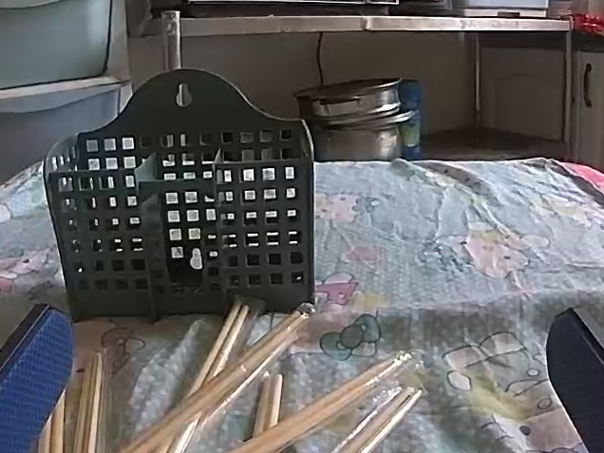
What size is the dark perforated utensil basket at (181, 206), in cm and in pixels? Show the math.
Real size: about 17.5 cm
Edge pixels: (174, 70), (186, 312)
Size in the image = sqrt((186 - 174)^2 + (312 - 70)^2) = 242 px
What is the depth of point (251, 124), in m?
0.431
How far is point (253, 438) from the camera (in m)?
0.247
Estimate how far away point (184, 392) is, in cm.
28.8
